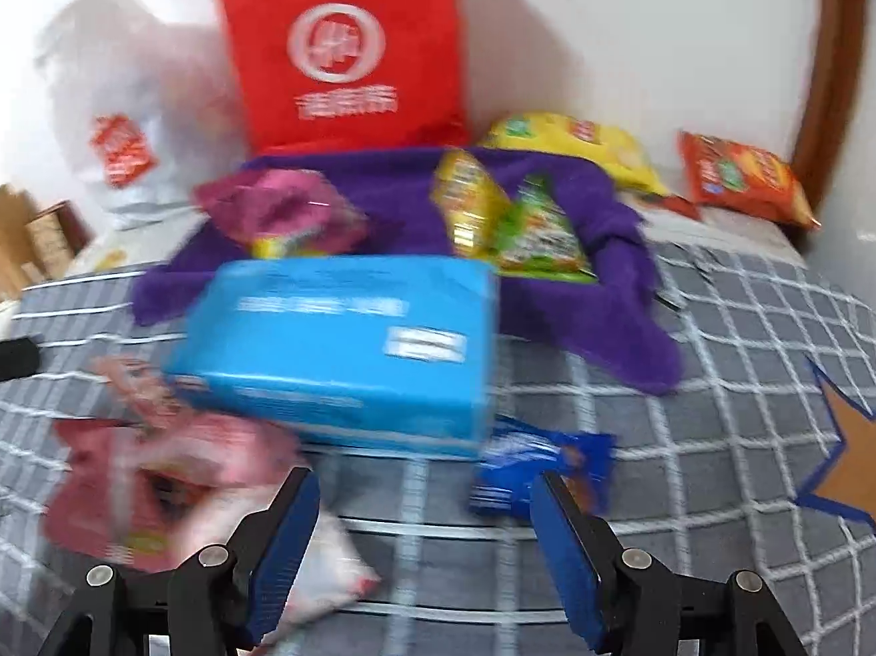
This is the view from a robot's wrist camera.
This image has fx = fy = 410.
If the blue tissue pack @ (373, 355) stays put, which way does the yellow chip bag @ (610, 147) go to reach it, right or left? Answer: Left
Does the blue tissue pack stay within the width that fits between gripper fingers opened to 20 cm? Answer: Yes
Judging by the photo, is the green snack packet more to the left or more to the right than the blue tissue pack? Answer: Right
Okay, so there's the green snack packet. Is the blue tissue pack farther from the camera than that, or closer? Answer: Closer
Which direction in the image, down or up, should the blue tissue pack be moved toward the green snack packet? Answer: Up
